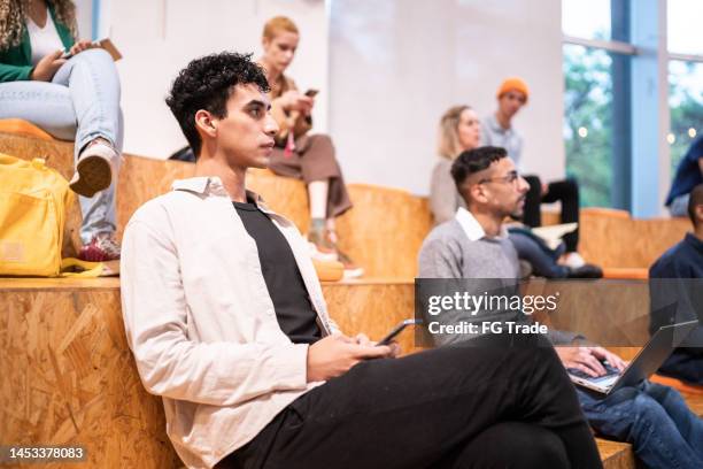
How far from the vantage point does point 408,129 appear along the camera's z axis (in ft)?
19.0

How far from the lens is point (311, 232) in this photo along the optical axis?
380 cm

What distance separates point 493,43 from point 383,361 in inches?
200

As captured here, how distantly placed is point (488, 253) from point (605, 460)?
85 centimetres

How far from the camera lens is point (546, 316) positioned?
7.64 ft

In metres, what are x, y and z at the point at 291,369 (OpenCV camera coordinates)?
(-0.11, 0.26, 1.57)

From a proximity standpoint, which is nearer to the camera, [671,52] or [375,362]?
[375,362]

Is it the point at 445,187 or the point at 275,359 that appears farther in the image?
the point at 445,187

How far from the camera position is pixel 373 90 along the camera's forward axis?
561 cm

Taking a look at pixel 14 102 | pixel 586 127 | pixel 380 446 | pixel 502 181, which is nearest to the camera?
pixel 380 446

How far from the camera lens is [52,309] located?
1723mm

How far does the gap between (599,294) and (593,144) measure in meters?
4.46

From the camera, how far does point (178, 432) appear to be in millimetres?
1659

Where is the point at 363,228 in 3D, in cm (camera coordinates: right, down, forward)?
(6, -3, 432)

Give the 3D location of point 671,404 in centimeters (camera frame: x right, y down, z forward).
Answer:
(90, 48, 233)

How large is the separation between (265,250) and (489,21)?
192 inches

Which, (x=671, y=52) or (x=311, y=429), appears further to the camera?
(x=671, y=52)

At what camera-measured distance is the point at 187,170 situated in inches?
127

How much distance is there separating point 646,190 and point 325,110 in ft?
11.6

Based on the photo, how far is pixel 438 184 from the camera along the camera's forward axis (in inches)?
176

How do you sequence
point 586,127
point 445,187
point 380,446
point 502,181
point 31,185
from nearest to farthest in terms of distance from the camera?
point 380,446 < point 31,185 < point 502,181 < point 445,187 < point 586,127

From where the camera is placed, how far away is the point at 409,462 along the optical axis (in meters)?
1.49

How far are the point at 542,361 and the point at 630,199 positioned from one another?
6.26 m
